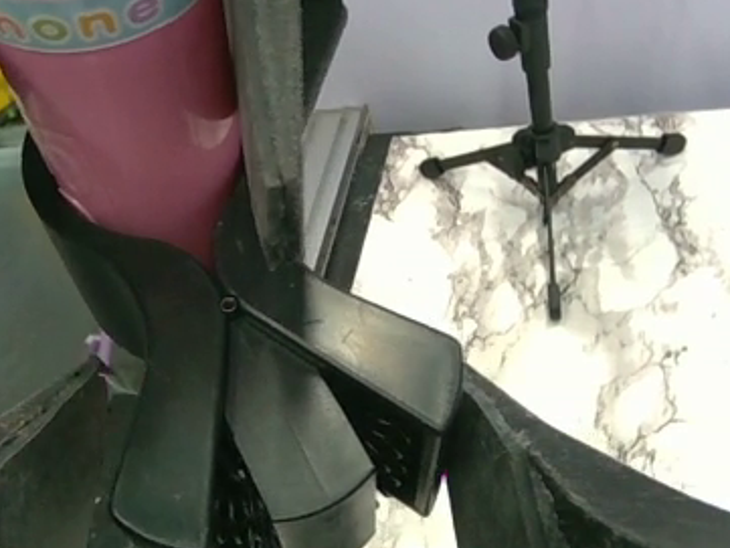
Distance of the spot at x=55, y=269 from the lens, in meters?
0.683 m

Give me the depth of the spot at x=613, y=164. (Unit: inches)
24.6 in

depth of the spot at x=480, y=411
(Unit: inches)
4.6 in

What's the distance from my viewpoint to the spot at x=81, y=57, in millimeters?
93 mm

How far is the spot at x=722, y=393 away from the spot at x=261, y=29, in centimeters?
43.6 cm

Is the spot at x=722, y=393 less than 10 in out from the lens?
nope

